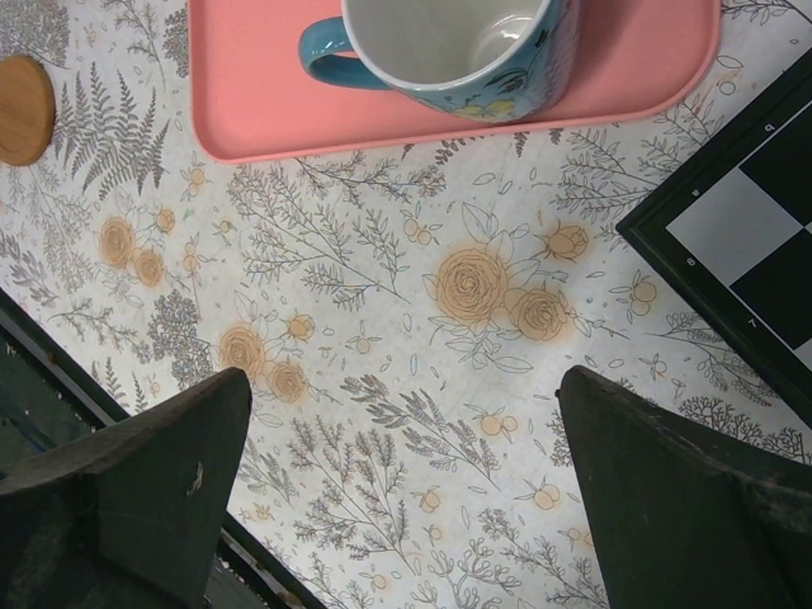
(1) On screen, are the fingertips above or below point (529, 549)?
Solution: above
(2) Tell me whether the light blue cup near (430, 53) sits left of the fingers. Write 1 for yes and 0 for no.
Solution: 0
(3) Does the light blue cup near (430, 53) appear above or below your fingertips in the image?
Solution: above
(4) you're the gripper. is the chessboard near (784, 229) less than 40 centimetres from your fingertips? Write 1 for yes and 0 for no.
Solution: 1
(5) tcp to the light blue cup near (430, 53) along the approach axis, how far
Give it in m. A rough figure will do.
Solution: 0.17 metres
